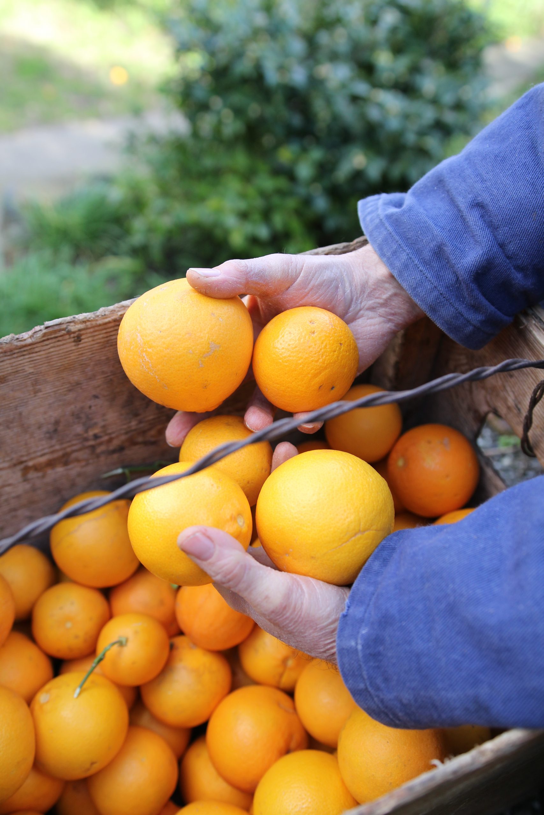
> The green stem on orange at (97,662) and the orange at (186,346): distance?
Around 9.1 in.
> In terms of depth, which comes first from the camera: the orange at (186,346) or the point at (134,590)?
The orange at (186,346).
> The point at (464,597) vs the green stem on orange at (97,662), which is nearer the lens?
The point at (464,597).
